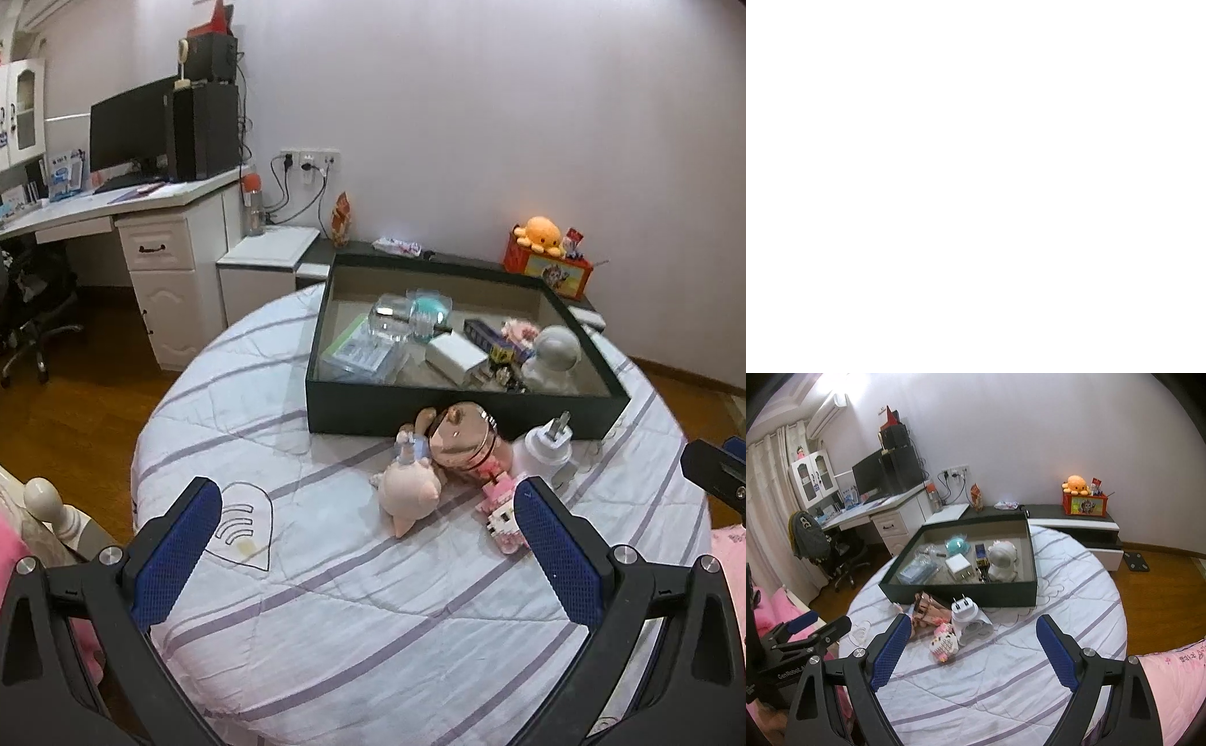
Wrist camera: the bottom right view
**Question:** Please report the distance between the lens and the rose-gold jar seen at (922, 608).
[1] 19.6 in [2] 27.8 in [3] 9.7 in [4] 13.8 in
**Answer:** 3

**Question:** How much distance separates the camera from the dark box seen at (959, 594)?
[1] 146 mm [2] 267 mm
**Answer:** 2

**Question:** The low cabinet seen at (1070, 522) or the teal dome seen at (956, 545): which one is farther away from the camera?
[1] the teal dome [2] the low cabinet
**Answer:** 2

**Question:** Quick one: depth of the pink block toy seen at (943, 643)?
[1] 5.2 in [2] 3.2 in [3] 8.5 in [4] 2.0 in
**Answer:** 3

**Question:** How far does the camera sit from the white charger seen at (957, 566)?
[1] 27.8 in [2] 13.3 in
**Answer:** 2

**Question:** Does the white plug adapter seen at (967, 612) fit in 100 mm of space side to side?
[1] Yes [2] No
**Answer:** 1

